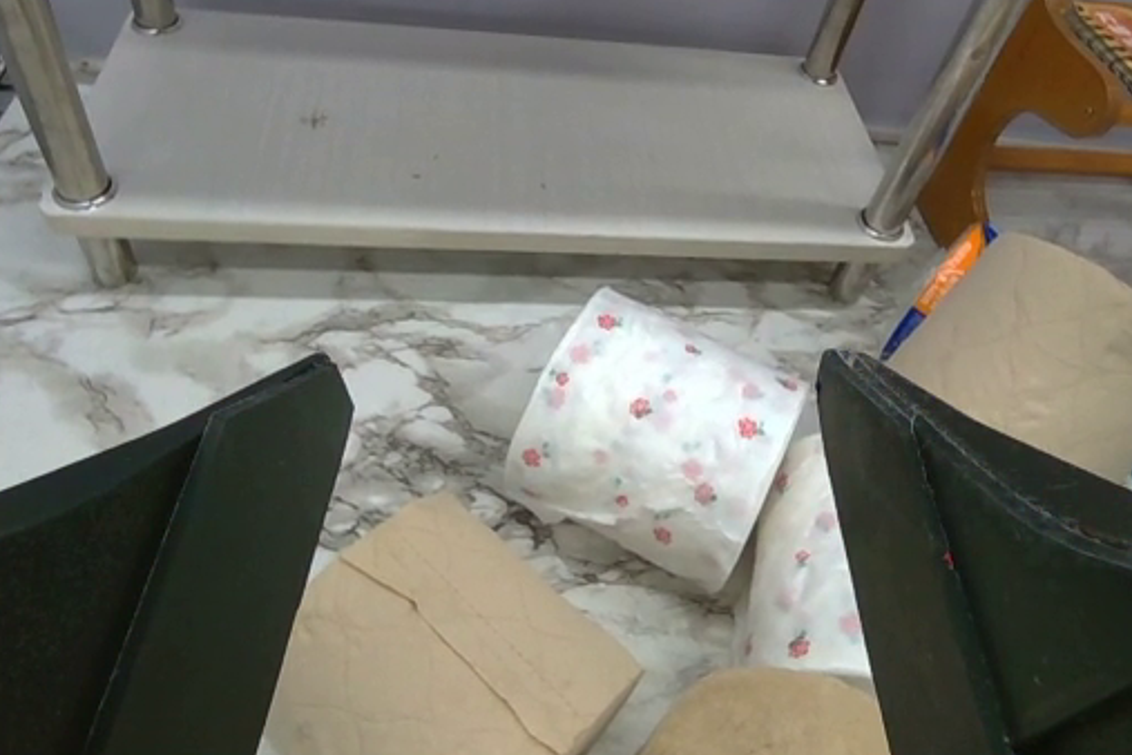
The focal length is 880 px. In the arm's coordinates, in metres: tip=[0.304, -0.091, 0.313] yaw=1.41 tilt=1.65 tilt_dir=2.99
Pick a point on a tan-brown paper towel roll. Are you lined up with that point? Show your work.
Tan-brown paper towel roll: pixel (1043, 347)
Going straight down, the gripper lands at: (503, 731)
Offset right in the image ≈ 0.211 m
Offset up in the image ≈ 0.138 m
Image right, in the arm's axes = (cos(yaw), sin(yaw)) = (cos(1.41), sin(1.41)) = (0.160, 0.987)
Image up, in the arm's axes = (-sin(yaw), cos(yaw)) = (-0.987, 0.160)
Move = offset right * image right + offset up * image up = 0.211 * (0.160, 0.987) + 0.138 * (-0.987, 0.160) = (-0.102, 0.230) m
Goal = tip + move = (0.304, -0.091) + (-0.102, 0.230) = (0.202, 0.139) m
Distance to move = sqrt((-0.102)^2 + 0.230^2) = 0.252 m
Lined up (within 0.02 m)? 0.252 >= 0.02, so no
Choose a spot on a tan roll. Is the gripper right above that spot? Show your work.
Tan roll: pixel (751, 727)
Going straight down, the gripper lands at: (503, 731)
Offset right in the image ≈ 0.085 m
Offset up in the image ≈ 0.004 m
Image right, in the arm's axes = (cos(yaw), sin(yaw)) = (cos(1.41), sin(1.41)) = (0.160, 0.987)
Image up, in the arm's axes = (-sin(yaw), cos(yaw)) = (-0.987, 0.160)
Move = offset right * image right + offset up * image up = 0.085 * (0.160, 0.987) + 0.004 * (-0.987, 0.160) = (0.010, 0.085) m
Goal = tip + move = (0.304, -0.091) + (0.010, 0.085) = (0.314, -0.006) m
Distance to move = sqrt(0.010^2 + 0.085^2) = 0.086 m
Lined up (within 0.02 m)? 0.086 >= 0.02, so no
